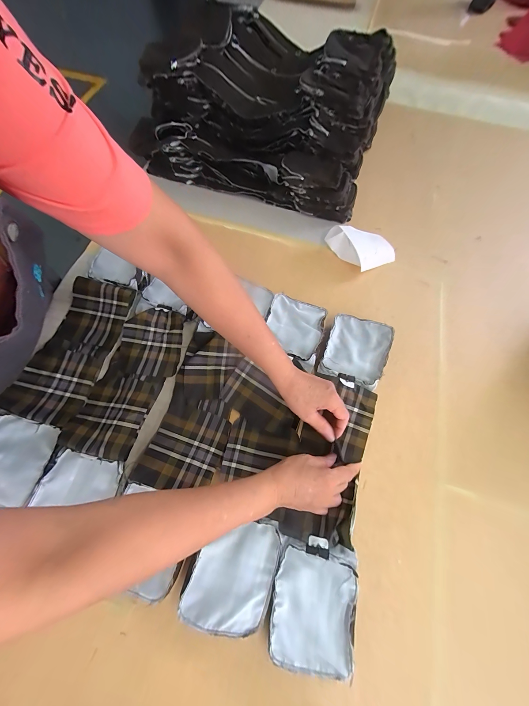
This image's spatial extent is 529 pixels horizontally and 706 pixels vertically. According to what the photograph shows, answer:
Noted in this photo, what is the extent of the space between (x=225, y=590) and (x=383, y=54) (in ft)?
3.65

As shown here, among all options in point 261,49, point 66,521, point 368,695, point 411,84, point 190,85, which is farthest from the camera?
point 411,84

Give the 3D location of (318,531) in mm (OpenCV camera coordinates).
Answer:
(77, 257, 354)

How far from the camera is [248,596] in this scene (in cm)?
33.4

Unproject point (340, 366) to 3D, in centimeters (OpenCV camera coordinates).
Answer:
(14.0, 2.5, 45.2)

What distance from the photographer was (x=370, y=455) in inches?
16.58

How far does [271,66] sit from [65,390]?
2.809 ft

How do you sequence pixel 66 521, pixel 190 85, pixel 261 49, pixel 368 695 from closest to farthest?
pixel 66 521 < pixel 368 695 < pixel 190 85 < pixel 261 49

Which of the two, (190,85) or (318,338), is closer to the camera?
(318,338)

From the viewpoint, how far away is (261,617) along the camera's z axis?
12.91 inches

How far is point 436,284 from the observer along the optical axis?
54.6 cm

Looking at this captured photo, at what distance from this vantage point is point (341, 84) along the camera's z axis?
0.53 m

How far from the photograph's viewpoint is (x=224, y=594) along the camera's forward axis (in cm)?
33.3

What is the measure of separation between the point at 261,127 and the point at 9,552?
31.78 inches

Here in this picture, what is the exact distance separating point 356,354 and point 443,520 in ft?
0.96

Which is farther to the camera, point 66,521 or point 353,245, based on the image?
point 353,245

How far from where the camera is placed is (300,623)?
32.6cm

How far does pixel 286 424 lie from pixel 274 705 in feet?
1.10

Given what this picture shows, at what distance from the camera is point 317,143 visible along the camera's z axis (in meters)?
0.58

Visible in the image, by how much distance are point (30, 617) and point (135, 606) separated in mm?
237

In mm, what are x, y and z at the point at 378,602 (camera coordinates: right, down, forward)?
(163, 356, 350)

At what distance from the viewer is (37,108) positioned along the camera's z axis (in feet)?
0.52

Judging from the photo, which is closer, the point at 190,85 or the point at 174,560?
the point at 174,560
